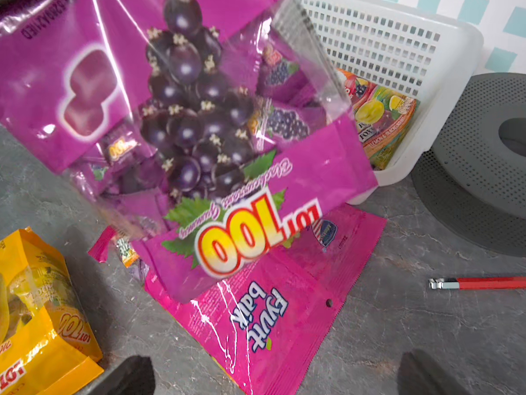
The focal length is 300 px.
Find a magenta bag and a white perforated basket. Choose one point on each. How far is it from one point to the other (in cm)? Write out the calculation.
Magenta bag: at (115, 69), depth ≈ 13.4 cm
White perforated basket: at (412, 51), depth ≈ 40.9 cm
Gap in the image plane ≈ 29.8 cm
Depth gap = 40.9 - 13.4 = 27.5 cm
Total distance = √(gap in the image plane² + depth gap²) = √(29.8² + 27.5²) = 40.5 cm
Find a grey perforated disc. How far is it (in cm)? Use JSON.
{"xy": [518, 115], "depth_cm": 33.6}
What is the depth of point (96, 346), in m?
0.300
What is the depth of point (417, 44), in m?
0.404
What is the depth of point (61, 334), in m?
0.260
